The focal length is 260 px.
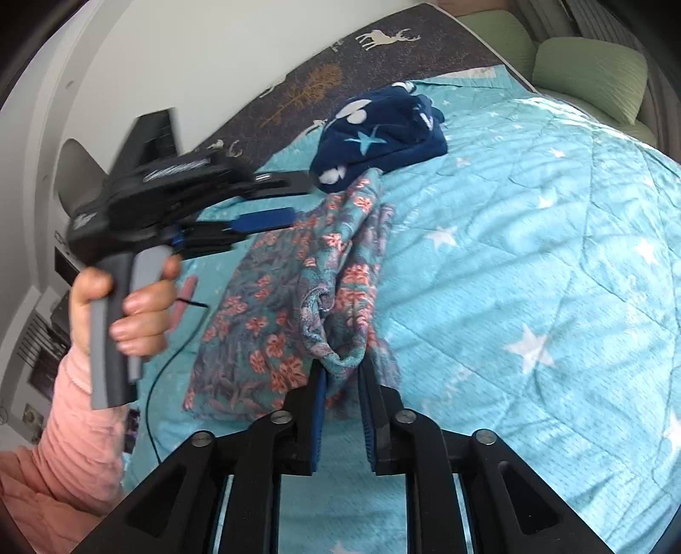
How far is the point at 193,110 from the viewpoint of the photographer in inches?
39.78

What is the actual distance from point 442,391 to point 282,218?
18.8 cm

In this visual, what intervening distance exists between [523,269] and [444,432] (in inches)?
5.13

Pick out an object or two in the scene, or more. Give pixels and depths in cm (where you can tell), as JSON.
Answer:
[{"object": "bed", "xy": [532, 256], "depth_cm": 14.8}, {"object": "pink sleeve", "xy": [77, 426]}]

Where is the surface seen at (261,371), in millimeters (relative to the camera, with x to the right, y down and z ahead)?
(-60, 53, 179)

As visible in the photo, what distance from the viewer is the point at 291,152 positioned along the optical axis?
0.81 m

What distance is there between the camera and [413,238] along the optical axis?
0.722ft

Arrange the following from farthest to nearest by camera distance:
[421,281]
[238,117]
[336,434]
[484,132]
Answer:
1. [238,117]
2. [484,132]
3. [421,281]
4. [336,434]

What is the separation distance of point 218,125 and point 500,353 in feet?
5.15

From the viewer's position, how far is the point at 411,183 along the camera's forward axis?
283 millimetres

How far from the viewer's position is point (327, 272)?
146 mm

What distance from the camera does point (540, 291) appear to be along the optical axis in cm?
13.1

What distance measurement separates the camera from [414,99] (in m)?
0.28

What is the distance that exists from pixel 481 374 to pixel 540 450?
55mm

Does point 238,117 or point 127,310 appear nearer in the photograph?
point 127,310

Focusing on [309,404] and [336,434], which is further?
[336,434]

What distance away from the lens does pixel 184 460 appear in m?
0.05

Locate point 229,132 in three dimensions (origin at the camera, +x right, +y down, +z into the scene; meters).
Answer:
(-0.578, -0.844, 1.051)
